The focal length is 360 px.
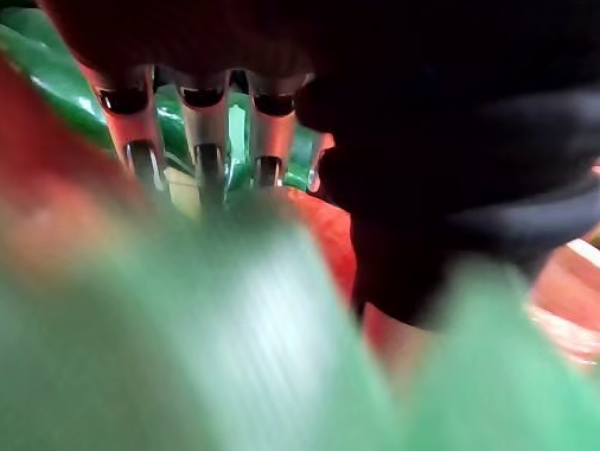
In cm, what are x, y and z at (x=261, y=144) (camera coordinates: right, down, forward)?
(-1.5, -3.1, 14.0)

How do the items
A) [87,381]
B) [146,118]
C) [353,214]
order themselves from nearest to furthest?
[87,381] < [353,214] < [146,118]

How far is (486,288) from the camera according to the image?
2.17 inches

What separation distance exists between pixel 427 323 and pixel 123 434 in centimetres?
4.9

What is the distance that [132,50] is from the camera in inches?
3.37

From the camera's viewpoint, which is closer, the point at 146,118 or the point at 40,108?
the point at 40,108

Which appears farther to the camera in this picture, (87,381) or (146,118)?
(146,118)

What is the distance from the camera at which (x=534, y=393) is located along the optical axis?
4.9 centimetres

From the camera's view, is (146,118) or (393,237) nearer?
(393,237)

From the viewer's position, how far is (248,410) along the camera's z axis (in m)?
0.043

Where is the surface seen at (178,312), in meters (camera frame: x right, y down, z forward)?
(-0.016, 0.012, 0.047)

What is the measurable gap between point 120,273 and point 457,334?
0.157 feet

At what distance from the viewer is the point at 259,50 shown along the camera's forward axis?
7.4cm

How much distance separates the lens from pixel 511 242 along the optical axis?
55mm

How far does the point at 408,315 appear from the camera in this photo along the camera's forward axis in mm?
64

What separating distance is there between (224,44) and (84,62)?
0.050 metres

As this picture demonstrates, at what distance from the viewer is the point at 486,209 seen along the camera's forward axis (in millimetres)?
56

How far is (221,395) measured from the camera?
0.043 meters

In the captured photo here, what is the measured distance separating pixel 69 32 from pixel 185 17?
0.046 m

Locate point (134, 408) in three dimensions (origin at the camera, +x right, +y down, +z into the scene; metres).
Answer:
(-0.019, 0.021, 0.040)

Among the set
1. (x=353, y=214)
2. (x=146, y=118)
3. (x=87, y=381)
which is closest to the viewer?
(x=87, y=381)

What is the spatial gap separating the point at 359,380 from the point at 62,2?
88mm

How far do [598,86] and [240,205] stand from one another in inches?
1.99
